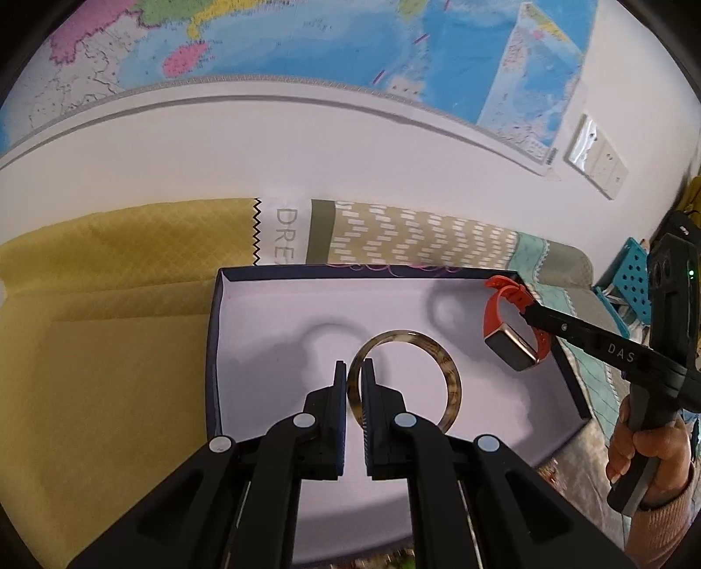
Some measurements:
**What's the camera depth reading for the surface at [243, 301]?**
18.6 centimeters

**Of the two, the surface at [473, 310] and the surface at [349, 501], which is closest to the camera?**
the surface at [349, 501]

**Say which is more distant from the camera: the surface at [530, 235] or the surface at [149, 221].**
the surface at [530, 235]

